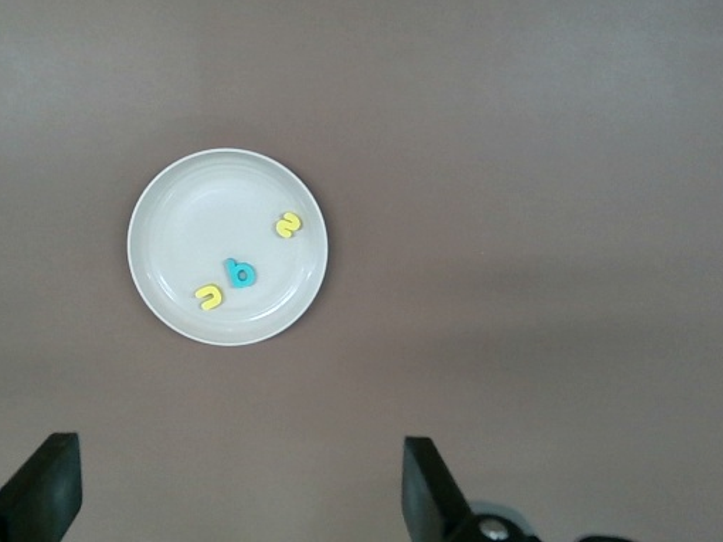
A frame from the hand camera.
> What lateral correction lines the TCP up with the plate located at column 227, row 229? I need it in centimetres.
Left: 4.1 cm
> How far forward of the tool tip is the plate, along the tool axis? I need it in centimetres.
40.1 cm
